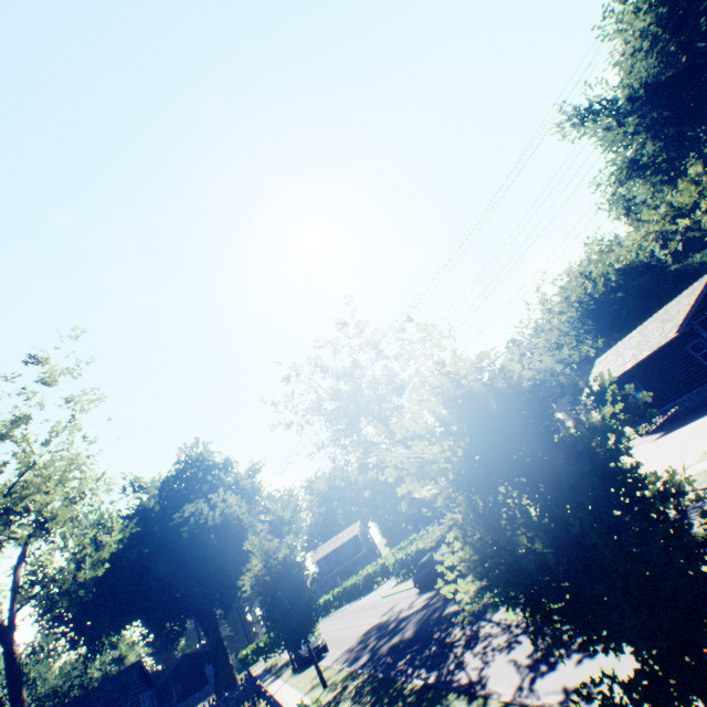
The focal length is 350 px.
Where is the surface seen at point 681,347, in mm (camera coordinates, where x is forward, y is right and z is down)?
(24125, 22353, -415)

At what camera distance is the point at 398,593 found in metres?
30.1

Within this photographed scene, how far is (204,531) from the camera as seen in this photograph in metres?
36.7

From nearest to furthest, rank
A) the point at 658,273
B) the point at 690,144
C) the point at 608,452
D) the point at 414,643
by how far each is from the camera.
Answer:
the point at 608,452 → the point at 414,643 → the point at 690,144 → the point at 658,273

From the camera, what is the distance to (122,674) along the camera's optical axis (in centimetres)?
2761

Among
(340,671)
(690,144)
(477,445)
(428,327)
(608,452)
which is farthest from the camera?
(690,144)

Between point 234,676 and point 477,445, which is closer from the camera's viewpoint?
point 477,445

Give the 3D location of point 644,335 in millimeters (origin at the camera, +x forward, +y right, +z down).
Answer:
(27672, 22786, -1427)

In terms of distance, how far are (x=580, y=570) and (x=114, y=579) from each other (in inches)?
1646

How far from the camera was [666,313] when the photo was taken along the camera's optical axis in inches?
1064

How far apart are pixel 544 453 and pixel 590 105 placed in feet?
176

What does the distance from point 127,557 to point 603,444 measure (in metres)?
41.3

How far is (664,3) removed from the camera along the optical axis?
31453mm

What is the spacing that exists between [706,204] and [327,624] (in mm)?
65346

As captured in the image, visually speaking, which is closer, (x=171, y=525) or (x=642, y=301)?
(x=171, y=525)

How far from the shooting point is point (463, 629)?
12984mm

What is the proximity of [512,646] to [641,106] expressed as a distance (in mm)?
47010

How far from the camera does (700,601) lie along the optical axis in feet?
9.75

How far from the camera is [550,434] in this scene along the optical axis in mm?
4293

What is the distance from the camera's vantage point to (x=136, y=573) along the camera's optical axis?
34750 mm

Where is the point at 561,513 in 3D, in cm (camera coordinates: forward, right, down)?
(379, 223, 171)

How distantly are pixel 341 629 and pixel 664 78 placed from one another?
200 ft
